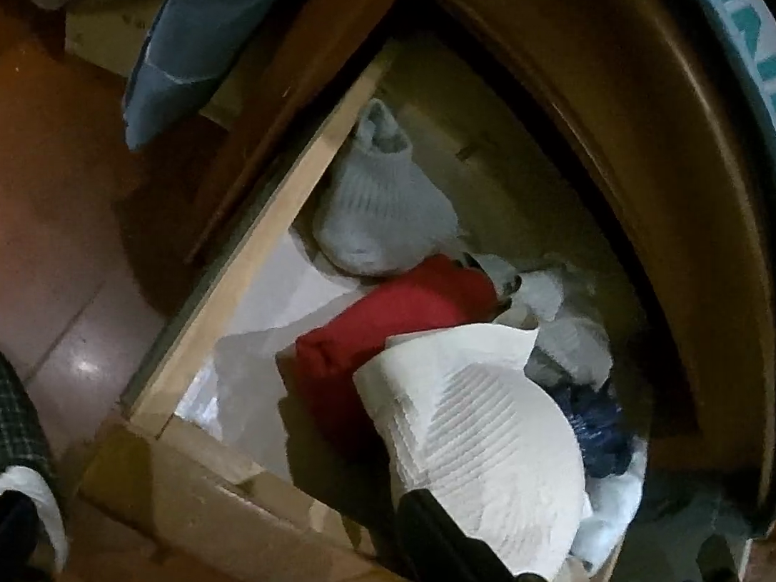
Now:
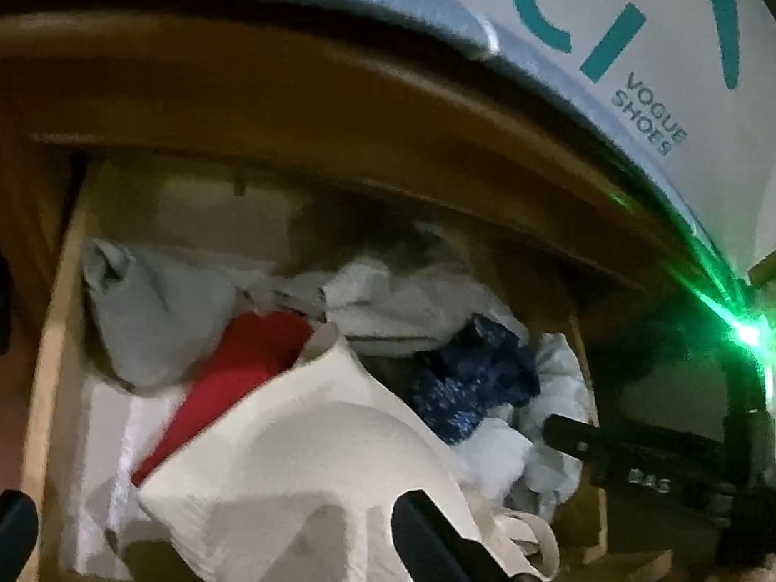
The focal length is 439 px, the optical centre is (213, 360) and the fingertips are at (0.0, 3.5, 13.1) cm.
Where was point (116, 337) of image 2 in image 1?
[353, 197]
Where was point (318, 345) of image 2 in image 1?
[516, 319]
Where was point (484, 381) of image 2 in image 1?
[601, 436]
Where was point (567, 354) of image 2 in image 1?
[641, 459]
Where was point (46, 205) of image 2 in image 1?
[357, 37]
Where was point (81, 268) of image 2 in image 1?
[360, 114]
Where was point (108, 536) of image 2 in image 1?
[222, 392]
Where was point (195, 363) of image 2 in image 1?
[390, 270]
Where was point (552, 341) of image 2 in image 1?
[637, 442]
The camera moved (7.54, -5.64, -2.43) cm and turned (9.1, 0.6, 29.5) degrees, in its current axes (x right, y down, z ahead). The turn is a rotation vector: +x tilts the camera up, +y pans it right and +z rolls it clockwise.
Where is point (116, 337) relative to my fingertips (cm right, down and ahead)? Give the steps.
In image 1: (353, 197)
Lens distortion: large, but it mostly cancels out here
With the camera's turn undone = (353, 197) rotated by (-9.1, -0.6, -29.5) degrees = (265, 227)
Shift in x = 265 - 116 = 149 px
Pixels from centre = 265 - 213 = 52 px
Depth = (focal length * move right - pixels from centre * move ahead) / shift = (439 * 7.54 - 52 * (-2.43)) / 149 = (3310.06 - (-126.36)) / 149 = 3436.42 / 149 = 23.1 cm
Right of the camera = (x - centre x) * depth / focal length = (116 - 213) * 23.1 / 439 = -5.1 cm
Down from the camera = (y - centre y) * depth / focal length = (337 - 360) * 23.1 / 439 = -1.2 cm
Offset = (right, down, depth) - fingertips = (-5.1, -1.2, 23.1) - (0.0, 3.5, 13.1) = (-5.1, -4.7, 10.0) cm
Between the fingers? no
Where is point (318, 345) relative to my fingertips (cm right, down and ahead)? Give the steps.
In image 1: (516, 319)
Lens distortion: too large to triangulate
Estimated depth ≈ 22.2 cm
Right of the camera = (x - centre x) * depth / focal length = (318 - 213) * 22.2 / 439 = 5.3 cm
Down from the camera = (y - centre y) * depth / focal length = (345 - 360) * 22.2 / 439 = -0.8 cm
Offset = (right, down, depth) - fingertips = (5.3, -0.8, 22.2) - (0.0, 3.5, 13.1) = (5.3, -4.3, 9.1) cm
Between the fingers? no
